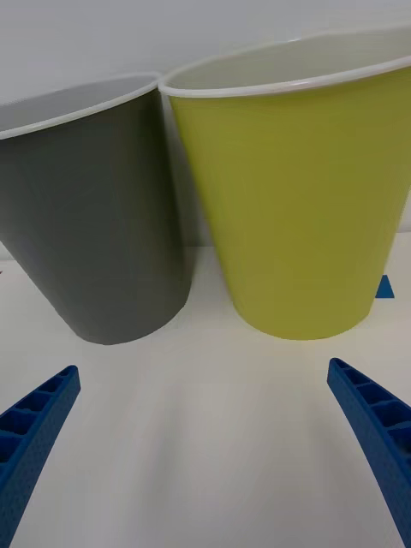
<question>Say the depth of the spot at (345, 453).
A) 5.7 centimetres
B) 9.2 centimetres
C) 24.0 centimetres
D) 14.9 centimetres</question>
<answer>C</answer>
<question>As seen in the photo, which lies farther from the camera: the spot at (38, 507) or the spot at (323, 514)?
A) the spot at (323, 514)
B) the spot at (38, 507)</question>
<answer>B</answer>
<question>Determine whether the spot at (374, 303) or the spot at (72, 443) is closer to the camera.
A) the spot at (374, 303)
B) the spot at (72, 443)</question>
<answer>B</answer>
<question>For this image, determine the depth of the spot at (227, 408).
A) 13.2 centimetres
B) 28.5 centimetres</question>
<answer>B</answer>
